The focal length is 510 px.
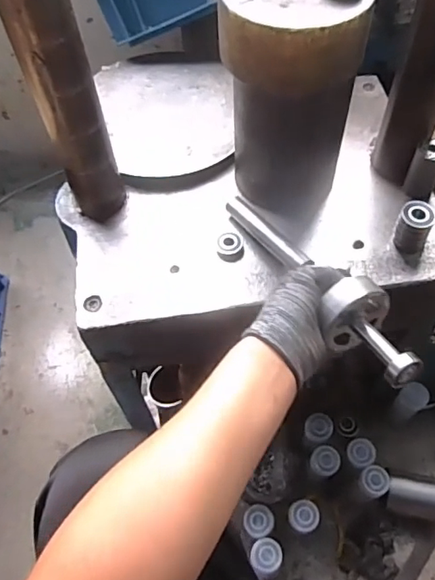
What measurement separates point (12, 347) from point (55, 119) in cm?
63.6

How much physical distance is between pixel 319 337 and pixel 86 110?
0.336 meters

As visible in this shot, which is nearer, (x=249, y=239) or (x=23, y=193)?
(x=249, y=239)

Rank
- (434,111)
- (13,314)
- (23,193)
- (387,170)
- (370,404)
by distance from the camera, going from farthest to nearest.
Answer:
(23,193)
(13,314)
(370,404)
(387,170)
(434,111)

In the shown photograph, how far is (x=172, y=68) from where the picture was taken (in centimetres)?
77.5

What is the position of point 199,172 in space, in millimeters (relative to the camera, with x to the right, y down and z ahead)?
(-24, -155, 674)

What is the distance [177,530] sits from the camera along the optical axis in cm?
37.3

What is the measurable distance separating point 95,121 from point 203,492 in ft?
1.290

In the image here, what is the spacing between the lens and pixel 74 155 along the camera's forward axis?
579 mm

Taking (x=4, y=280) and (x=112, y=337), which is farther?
(x=4, y=280)

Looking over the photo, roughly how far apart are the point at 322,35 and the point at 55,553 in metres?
0.453

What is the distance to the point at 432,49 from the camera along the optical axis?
20.73 inches

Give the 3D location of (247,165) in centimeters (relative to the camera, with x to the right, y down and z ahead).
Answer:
(3.7, -15.3, 62.8)

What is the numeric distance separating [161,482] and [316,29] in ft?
1.277

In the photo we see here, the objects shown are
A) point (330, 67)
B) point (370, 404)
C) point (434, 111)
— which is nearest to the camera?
point (330, 67)

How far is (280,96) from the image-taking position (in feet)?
1.637

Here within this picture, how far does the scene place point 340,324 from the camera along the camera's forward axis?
48.6cm

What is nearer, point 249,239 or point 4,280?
point 249,239

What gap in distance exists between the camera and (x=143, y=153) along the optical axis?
67.8 centimetres

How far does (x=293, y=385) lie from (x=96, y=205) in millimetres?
348

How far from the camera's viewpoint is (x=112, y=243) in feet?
2.110

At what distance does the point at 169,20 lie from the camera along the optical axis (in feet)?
2.462

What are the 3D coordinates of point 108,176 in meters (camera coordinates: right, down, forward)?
(-0.132, -0.137, 0.623)
